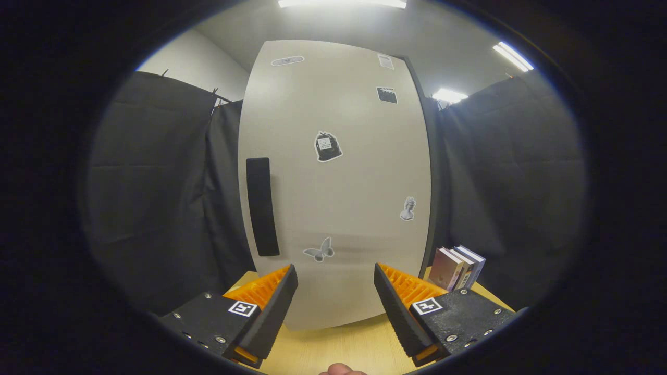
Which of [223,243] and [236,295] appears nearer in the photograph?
[236,295]

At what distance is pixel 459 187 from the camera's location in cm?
78.5

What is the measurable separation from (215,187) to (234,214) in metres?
0.200

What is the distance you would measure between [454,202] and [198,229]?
4.670 feet

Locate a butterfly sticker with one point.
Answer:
(319, 251)

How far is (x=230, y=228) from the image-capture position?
0.706 meters

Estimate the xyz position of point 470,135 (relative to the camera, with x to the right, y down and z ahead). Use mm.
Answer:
(763, -360, 689)

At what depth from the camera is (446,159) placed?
836 mm

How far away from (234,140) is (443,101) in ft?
4.271

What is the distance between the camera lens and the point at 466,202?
2.443ft

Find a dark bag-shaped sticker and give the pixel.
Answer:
(327, 147)

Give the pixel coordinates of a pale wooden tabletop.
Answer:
(333, 349)

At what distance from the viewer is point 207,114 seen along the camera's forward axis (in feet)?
2.081

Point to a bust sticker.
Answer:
(408, 209)

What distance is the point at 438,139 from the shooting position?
0.832 metres

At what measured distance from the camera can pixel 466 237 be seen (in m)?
0.722

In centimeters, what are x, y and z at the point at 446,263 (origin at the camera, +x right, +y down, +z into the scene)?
(35.7, 28.2, 41.4)

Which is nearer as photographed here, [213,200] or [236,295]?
[236,295]

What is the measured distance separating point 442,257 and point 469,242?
0.476m

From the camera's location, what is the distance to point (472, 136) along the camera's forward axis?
2.225ft

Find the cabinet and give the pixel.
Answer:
(333, 177)

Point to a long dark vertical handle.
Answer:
[262, 206]
